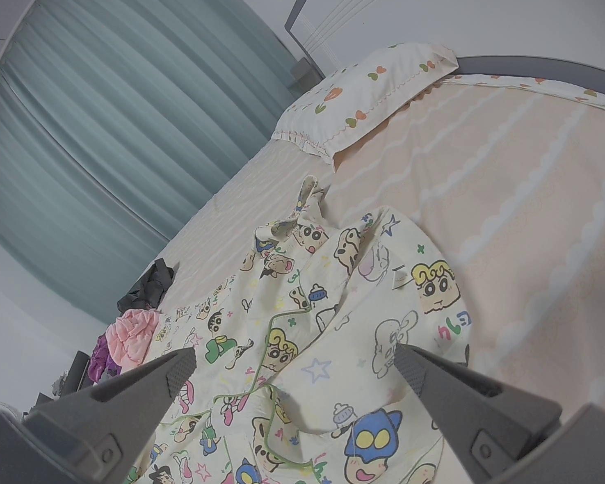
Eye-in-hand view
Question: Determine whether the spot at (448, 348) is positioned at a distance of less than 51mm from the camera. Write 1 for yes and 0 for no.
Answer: 0

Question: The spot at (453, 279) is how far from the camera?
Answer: 123mm

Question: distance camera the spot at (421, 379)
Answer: 69mm

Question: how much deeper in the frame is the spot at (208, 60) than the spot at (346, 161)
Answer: 657mm

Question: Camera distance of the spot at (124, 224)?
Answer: 1403mm

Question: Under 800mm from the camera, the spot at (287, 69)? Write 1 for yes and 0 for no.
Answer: 0

